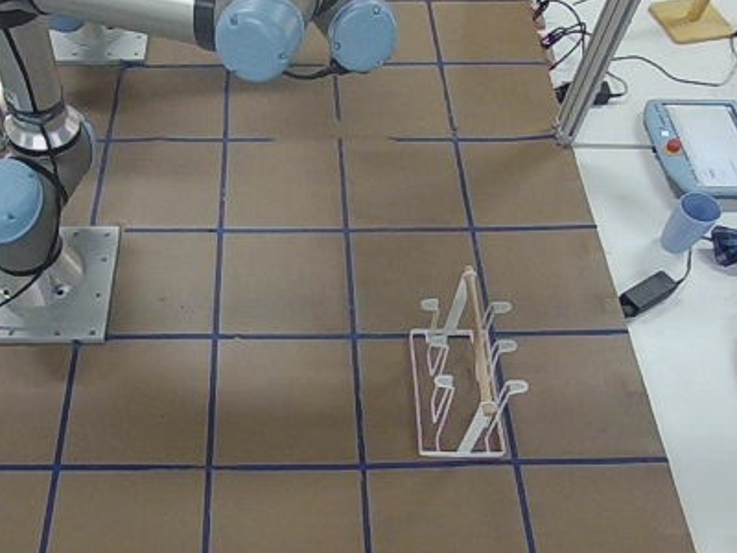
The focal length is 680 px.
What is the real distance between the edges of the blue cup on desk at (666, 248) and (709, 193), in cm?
12.5
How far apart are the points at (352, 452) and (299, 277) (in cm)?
35.4
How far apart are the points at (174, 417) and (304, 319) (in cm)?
28.6
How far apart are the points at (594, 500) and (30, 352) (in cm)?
94.0
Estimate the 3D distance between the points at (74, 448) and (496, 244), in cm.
83.7
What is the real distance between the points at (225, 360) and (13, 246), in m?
0.380
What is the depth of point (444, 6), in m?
1.639
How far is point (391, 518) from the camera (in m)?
1.018
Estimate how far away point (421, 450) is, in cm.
107.2
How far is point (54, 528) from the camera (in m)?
1.015
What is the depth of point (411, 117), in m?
1.448
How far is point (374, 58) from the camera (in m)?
0.753
